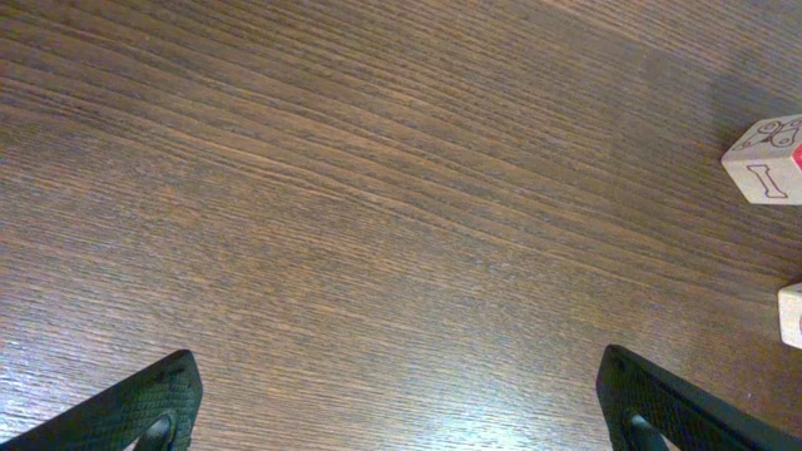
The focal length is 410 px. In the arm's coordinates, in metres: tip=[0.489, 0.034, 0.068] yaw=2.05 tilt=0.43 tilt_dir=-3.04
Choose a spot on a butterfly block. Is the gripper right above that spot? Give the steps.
Butterfly block: at (761, 160)
Where the gripper would land: (369, 296)
Error right in the picture ≈ 0.169 m
Error up in the picture ≈ 0.060 m
Picture right, in the arm's axes = (cos(yaw), sin(yaw)) = (cos(2.05), sin(2.05)) = (-0.461, 0.887)
Picture up, in the arm's axes = (-sin(yaw), cos(yaw)) = (-0.887, -0.461)
Move = error right × picture right + error up × picture up = 0.169 × (-0.461, 0.887) + 0.060 × (-0.887, -0.461) = (-0.131, 0.122) m
Goal = tip + move = (0.489, 0.034) + (-0.131, 0.122) = (0.358, 0.156) m
Distance to move = √((-0.131)² + 0.122²) = 0.179 m
Lined up (within 0.02 m)? 0.179 ≥ 0.02, so no
